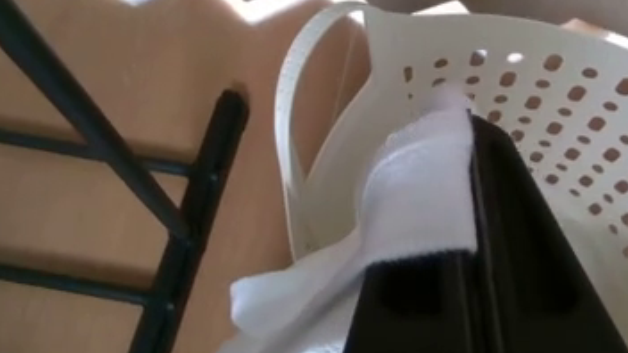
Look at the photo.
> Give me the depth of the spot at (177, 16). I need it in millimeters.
Roughly 899 millimetres
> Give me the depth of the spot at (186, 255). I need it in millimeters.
Roughly 726 millimetres
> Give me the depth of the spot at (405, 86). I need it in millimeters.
Roughly 520 millimetres
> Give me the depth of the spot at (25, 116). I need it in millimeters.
Roughly 844 millimetres
